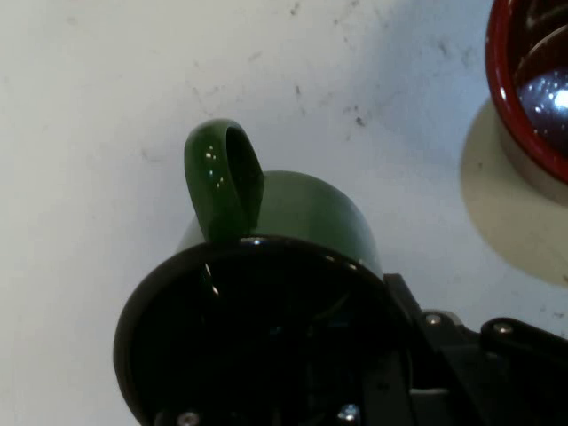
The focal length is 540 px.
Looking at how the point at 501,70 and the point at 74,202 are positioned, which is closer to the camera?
the point at 501,70

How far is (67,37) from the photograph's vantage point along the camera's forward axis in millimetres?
326

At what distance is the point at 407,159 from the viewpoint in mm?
255

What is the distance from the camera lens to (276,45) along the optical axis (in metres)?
0.281

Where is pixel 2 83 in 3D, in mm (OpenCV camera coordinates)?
(-178, -81, 341)

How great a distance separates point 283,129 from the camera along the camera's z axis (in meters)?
0.277

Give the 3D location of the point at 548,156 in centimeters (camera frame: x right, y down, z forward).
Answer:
(7.4, -1.6, 15.2)

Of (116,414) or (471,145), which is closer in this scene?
(471,145)

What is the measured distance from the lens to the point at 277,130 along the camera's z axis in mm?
278

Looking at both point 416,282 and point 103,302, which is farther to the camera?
point 103,302

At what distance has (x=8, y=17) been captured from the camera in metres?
0.343

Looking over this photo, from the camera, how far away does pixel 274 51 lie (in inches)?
11.06

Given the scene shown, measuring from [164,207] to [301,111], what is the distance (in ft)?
0.302

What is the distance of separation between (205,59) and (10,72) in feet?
0.448

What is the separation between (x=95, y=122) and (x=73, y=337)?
0.126 metres

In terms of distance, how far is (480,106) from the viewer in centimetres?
24.5

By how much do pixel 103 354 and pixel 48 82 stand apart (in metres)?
0.167
